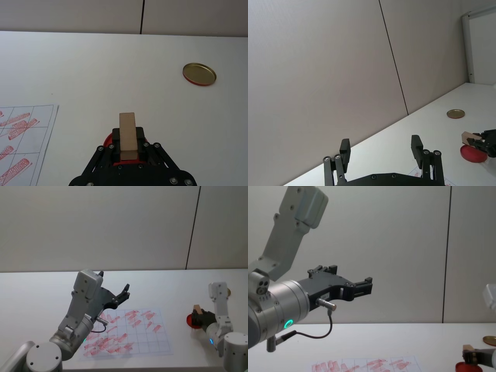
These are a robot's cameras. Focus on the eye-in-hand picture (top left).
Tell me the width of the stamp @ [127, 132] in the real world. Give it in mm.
18 mm
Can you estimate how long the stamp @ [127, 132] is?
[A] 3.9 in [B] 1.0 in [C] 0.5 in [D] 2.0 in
D
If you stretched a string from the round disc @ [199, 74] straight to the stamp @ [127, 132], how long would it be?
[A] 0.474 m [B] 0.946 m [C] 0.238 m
C
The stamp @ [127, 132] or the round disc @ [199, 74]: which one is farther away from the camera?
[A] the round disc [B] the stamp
A
